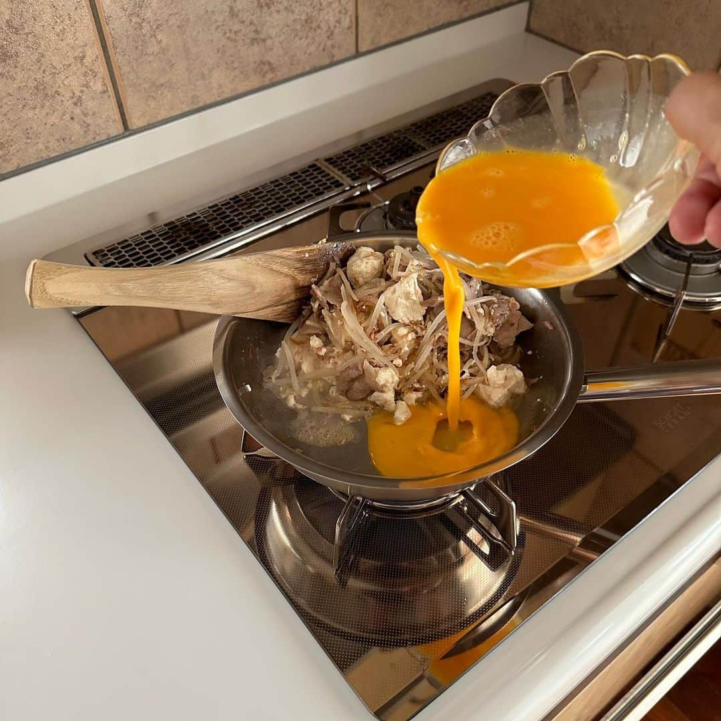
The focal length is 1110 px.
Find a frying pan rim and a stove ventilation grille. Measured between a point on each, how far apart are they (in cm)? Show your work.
Frying pan rim: at (414, 481), depth ≈ 67.1 cm
Stove ventilation grille: at (290, 192), depth ≈ 99.0 cm
Difference in the image plane ≈ 24.3 cm
Depth difference = 99.0 − 67.1 = 31.9 cm
Distance = √(difference in the image plane² + depth difference²) = √(24.3² + 31.9²) = 40.1 cm
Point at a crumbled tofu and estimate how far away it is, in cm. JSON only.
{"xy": [405, 300], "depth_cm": 77.9}
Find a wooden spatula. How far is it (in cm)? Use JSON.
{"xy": [189, 283], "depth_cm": 75.3}
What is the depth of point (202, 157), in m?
1.038
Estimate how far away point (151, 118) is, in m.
0.999
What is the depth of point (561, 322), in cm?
77.2
